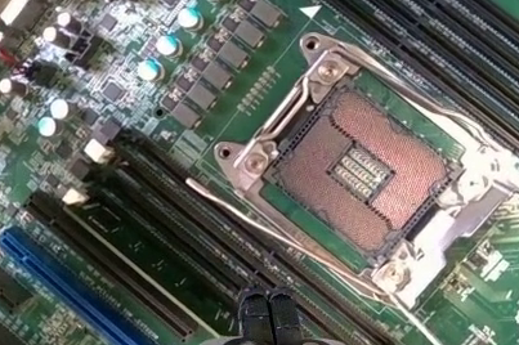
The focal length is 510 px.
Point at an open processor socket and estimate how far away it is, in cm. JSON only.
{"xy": [361, 167], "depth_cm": 20.2}
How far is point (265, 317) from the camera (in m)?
0.138
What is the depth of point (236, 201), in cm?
20.9
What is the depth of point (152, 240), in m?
0.210
